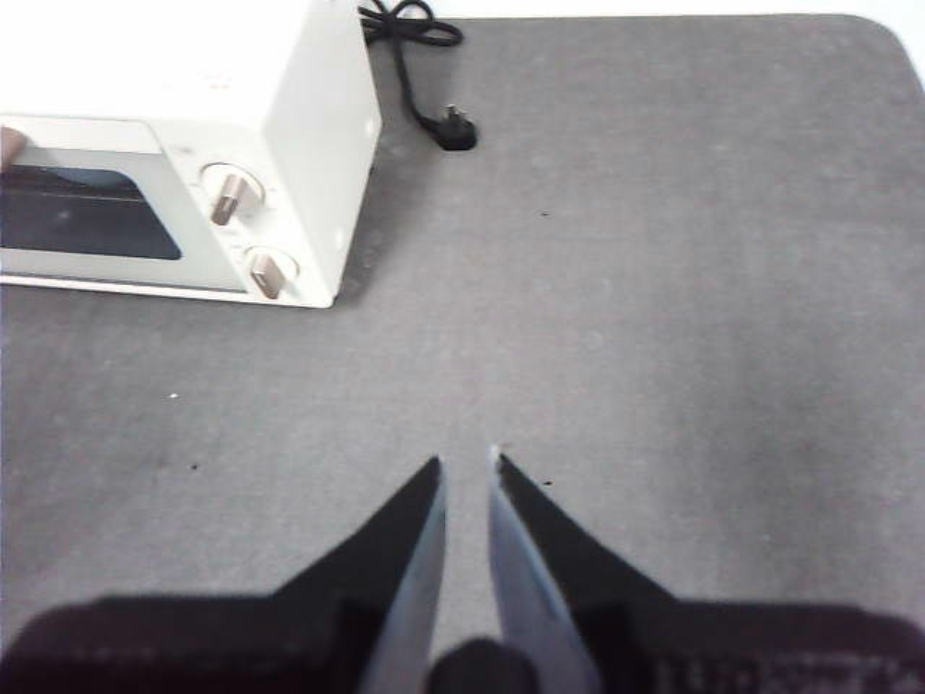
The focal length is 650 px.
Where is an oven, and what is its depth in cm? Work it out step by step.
Pixel: (325, 130)
Edge pixels: (23, 153), (373, 153)
Size in pixels = 373 - 23 = 350 px
Actual size ≈ 25.1 cm
Distance from the camera = focal length * actual size / size in pixels = 650 * 25.1 / 350 = 46.6 cm
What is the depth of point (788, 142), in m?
0.61
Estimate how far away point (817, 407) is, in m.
0.47
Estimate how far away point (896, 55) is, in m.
0.67
